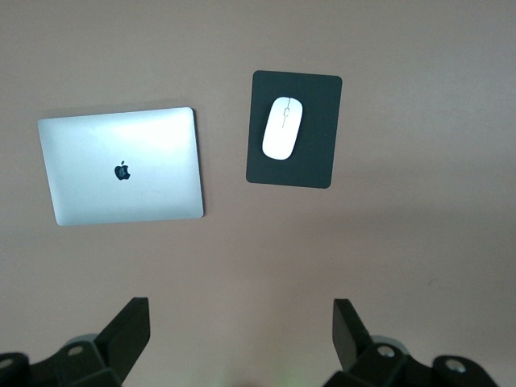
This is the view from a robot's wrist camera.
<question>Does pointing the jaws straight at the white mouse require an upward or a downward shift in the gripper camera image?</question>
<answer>Up</answer>
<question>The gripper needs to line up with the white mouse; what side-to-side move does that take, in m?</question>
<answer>Right by 0.052 m</answer>
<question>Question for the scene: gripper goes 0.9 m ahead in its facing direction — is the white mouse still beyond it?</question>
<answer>Nope</answer>
